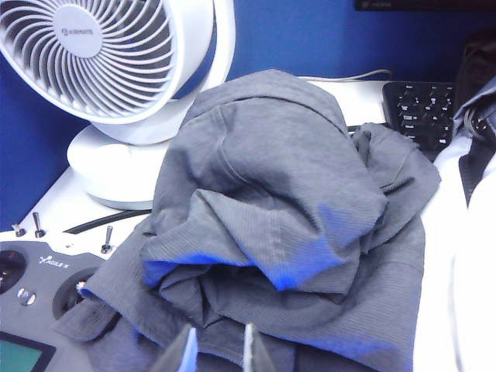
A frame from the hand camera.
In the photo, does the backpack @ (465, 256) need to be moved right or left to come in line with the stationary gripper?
Left
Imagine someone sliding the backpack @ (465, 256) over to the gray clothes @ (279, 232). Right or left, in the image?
Left
